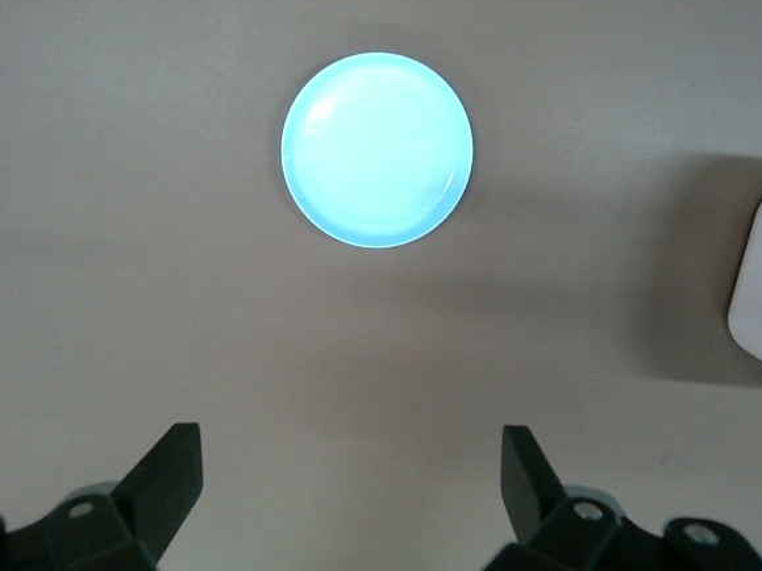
**the depth at the light blue plate at <377, 136>? Tell me briefly.**
Looks like 501 mm.

**Measure the width of the light blue plate at <377, 136> from the image. Answer in a sentence.**
My estimate is 184 mm.

